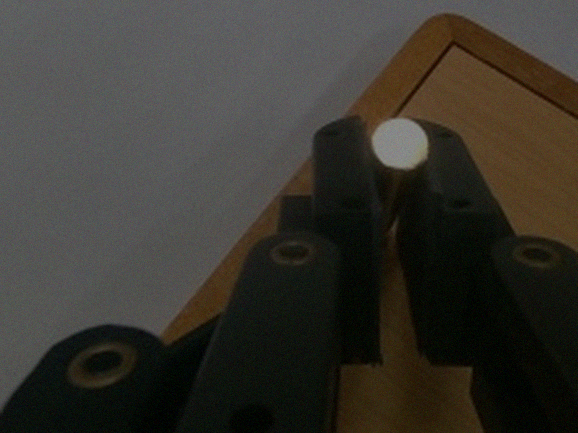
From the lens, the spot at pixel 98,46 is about 15 cm away.
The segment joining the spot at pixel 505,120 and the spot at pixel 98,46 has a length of 11 cm.
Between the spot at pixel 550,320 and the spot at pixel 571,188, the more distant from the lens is the spot at pixel 571,188.
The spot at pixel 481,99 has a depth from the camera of 12 cm.
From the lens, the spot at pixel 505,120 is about 12 cm away.
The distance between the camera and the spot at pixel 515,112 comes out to 12 cm.
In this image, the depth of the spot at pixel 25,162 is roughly 14 cm.
